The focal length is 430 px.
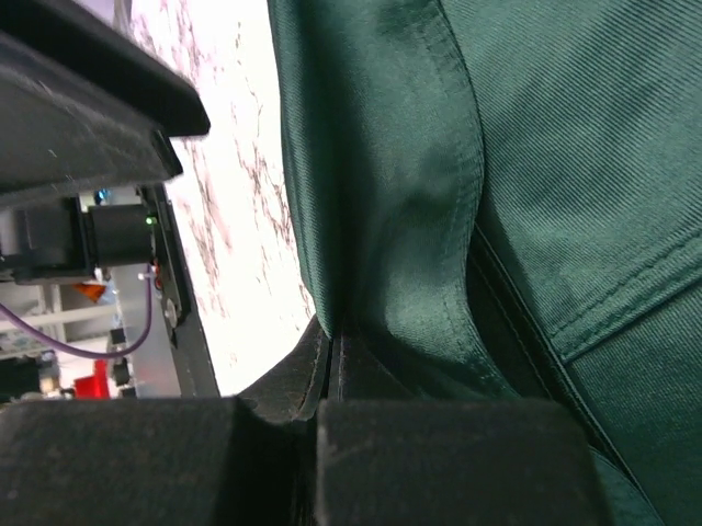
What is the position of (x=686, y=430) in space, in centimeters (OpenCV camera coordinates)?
(6.6, 3.3, 8.4)

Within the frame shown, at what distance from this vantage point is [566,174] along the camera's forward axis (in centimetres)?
9.5

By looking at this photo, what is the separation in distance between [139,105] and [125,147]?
0.059ft

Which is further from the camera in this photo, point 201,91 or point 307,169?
point 201,91

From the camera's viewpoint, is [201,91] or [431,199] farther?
[201,91]

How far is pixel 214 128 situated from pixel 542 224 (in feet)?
0.806

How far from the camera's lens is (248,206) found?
25.7cm

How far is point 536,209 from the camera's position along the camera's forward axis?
10.2cm

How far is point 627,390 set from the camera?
91 millimetres

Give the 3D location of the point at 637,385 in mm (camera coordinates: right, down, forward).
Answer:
(60, 25, 90)

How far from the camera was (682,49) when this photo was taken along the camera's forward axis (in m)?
0.076

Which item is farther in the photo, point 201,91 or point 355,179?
point 201,91

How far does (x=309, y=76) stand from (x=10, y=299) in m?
2.387

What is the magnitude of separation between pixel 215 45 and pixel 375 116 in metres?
0.188

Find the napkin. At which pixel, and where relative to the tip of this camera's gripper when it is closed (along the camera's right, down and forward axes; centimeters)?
(461,219), offset (3.5, -3.2, -3.4)

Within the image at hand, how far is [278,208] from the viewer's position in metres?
0.225

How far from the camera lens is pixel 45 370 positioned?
6.445 ft

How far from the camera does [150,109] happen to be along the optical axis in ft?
0.339
